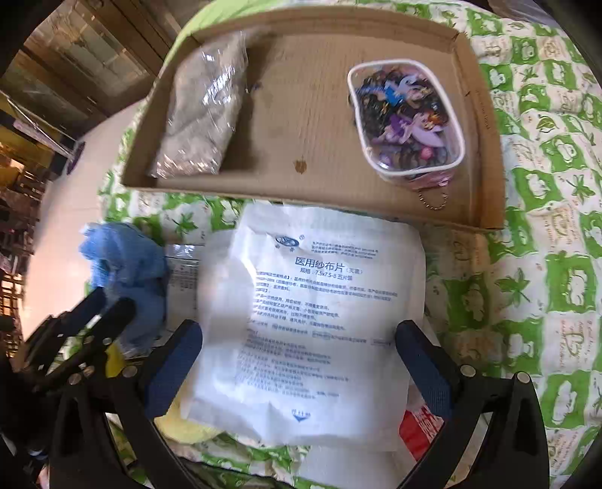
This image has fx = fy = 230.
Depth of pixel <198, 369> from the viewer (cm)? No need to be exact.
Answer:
around 11 cm
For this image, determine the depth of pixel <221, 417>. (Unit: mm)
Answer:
around 104 mm
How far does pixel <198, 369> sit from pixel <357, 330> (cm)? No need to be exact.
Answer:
around 9 cm
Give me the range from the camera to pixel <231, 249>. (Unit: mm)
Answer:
around 133 mm
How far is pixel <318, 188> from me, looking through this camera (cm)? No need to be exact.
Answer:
around 15 cm
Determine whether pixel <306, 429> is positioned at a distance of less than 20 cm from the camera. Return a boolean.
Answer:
true
